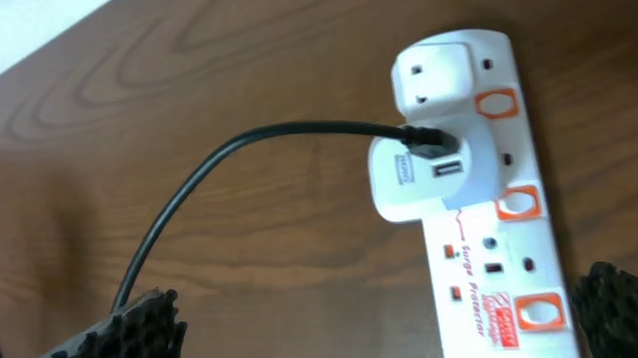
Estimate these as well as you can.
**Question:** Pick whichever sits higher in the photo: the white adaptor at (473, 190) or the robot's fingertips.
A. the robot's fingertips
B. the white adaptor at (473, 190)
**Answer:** B

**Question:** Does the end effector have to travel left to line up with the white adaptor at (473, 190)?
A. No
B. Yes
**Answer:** A

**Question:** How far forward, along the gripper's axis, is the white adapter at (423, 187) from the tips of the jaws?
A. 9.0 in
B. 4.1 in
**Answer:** B

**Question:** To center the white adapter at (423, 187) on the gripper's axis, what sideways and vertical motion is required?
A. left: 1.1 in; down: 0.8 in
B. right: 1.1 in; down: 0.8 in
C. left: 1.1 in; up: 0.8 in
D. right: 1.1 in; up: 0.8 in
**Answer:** B

